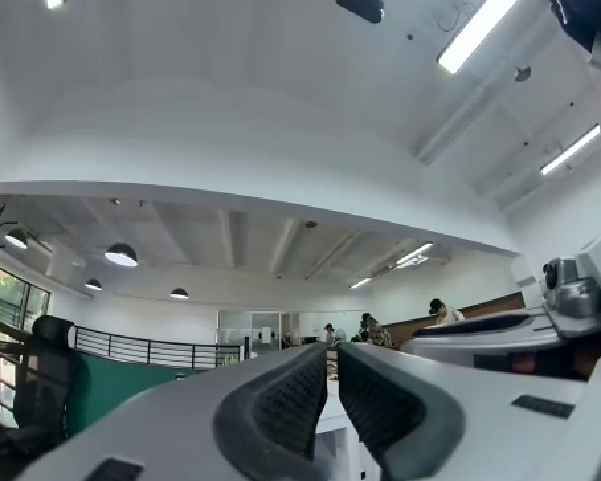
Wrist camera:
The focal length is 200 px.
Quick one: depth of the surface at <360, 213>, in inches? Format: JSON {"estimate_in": 66.7}
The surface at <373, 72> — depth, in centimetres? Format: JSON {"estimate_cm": 179.1}
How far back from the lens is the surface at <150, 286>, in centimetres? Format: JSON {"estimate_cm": 530.4}
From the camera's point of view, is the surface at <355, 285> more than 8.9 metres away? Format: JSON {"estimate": false}
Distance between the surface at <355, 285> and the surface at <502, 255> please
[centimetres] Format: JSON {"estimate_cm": 394.2}
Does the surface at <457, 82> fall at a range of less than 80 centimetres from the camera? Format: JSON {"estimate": false}
